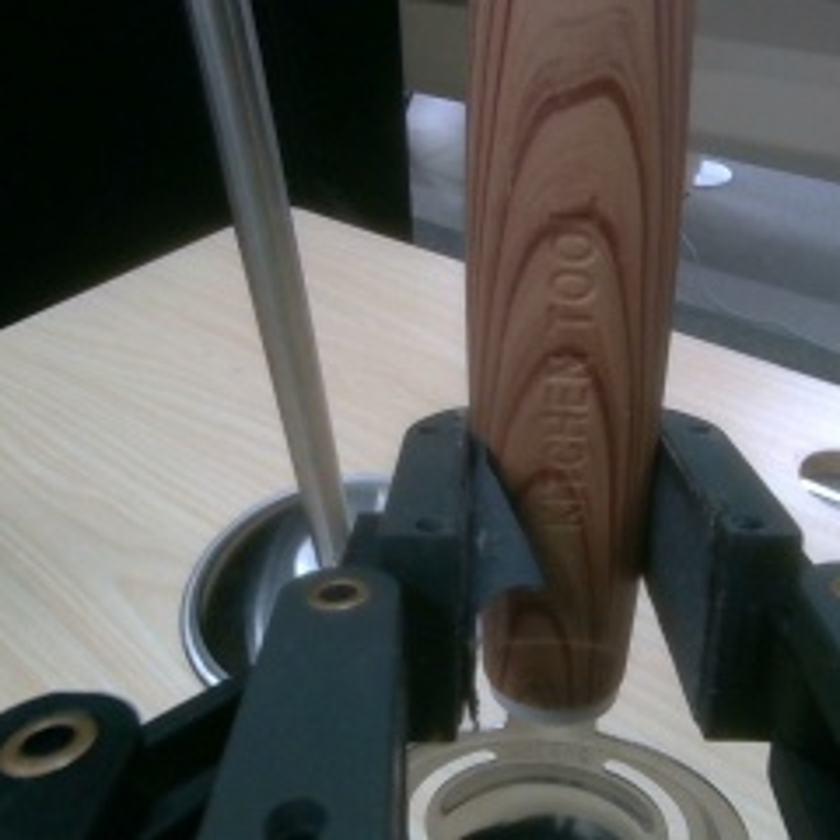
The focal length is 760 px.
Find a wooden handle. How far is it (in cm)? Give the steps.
Position in the image: (579, 316)
Edges: (471, 357), (667, 363)
Apparent size = √((667 - 471)² + (363 - 357)²) = 196 px
Actual size ≈ 2.3 cm
Depth = focal length × actual size / apparent size = 760 × 2.3 / 196 = 8.9 cm
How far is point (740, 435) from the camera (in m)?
0.436
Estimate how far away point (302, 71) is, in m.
1.228
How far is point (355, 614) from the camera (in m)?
0.068
